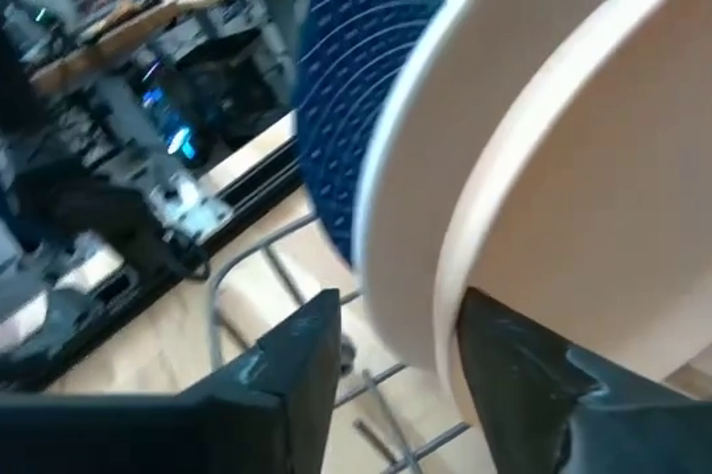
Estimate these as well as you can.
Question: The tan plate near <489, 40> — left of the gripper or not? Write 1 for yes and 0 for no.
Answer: 0

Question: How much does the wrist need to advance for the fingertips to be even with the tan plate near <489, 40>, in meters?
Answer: The axial distance from the jaws to the tan plate near <489, 40> is 0.010 m.

